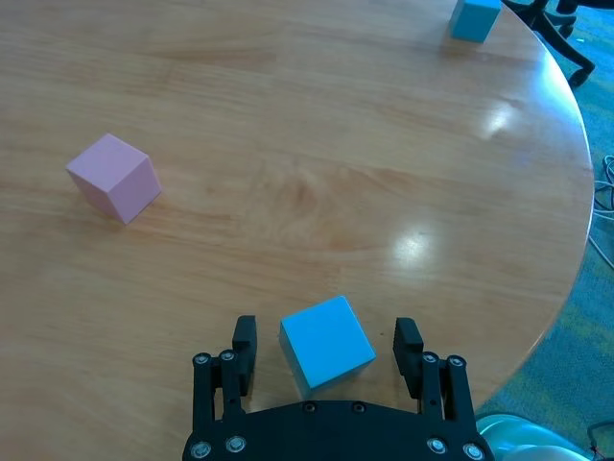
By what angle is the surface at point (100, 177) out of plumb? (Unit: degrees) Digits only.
89
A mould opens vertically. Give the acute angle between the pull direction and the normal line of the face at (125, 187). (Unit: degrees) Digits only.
89
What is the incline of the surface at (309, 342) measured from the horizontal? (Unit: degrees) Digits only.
1
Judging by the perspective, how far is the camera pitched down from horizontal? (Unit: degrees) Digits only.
58
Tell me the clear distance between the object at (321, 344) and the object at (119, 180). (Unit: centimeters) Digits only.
10.7
